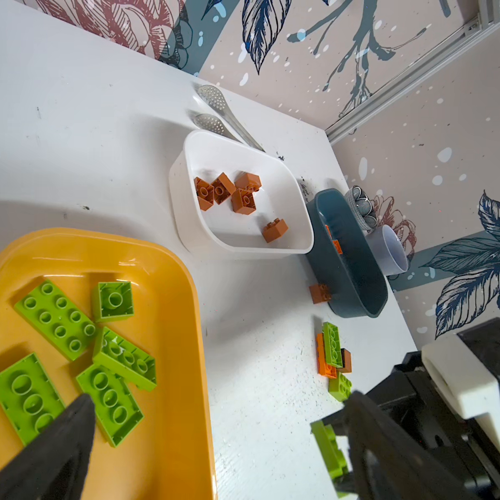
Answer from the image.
offset fingertips→the small green brick at [119, 415], gripper frame, all three axes
Use cm. -> left: 8 cm, down: 15 cm, forward: 10 cm
How does the arm need to move the fingertips, in the gripper frame, to reach the orange plate at [161, 464] (cm)? -> left: 5 cm, down: 20 cm, forward: 8 cm
